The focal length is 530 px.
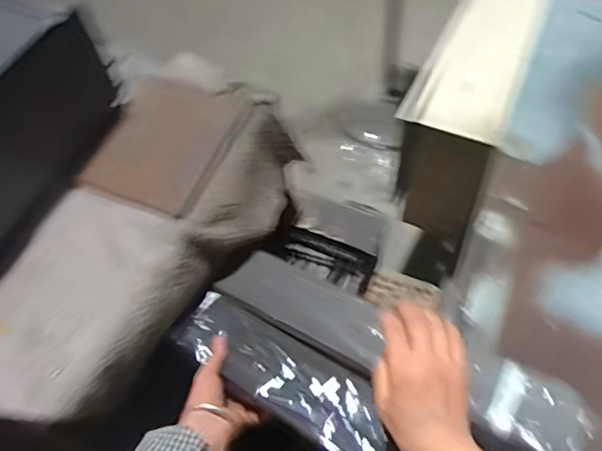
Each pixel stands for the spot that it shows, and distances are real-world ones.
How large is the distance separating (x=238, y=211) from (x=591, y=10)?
3.398 ft

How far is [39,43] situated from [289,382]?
0.487 meters

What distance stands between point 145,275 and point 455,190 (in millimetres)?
903

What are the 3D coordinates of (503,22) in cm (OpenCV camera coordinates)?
(46.2, -46.4, 119.3)

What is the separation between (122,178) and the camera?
74.7cm

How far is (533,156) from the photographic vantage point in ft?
3.558

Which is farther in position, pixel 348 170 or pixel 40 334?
pixel 348 170

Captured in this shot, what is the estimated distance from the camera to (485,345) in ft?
2.753

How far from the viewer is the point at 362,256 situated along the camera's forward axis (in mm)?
1003

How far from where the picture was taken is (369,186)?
1913 millimetres

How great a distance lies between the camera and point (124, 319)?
0.624 m

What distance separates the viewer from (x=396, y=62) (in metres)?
1.827

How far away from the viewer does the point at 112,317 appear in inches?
24.32

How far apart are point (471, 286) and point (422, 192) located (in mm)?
511

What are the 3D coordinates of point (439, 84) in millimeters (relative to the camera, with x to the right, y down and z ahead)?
(298, -304, 1129)

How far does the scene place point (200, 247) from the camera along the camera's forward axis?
0.672 m

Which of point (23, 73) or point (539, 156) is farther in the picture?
point (539, 156)

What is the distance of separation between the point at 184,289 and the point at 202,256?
0.047 metres

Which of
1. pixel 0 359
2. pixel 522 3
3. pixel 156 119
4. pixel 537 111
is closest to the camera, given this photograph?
pixel 0 359

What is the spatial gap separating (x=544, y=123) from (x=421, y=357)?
2.579 ft

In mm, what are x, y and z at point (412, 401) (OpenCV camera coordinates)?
(98, 155, 464)

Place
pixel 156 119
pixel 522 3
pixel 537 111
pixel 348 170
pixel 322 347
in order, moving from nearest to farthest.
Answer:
pixel 322 347 < pixel 156 119 < pixel 537 111 < pixel 522 3 < pixel 348 170

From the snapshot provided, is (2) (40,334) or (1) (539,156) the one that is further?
(1) (539,156)
